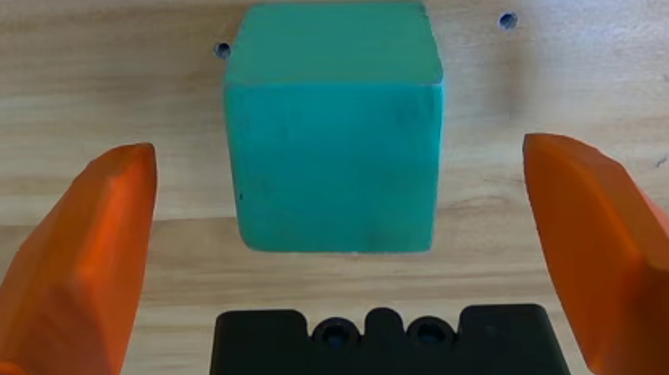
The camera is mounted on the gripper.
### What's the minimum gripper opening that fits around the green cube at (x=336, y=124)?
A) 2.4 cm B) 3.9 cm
B)

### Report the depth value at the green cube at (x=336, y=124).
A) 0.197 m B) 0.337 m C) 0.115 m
C)

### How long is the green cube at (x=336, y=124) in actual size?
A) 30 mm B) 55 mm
B)

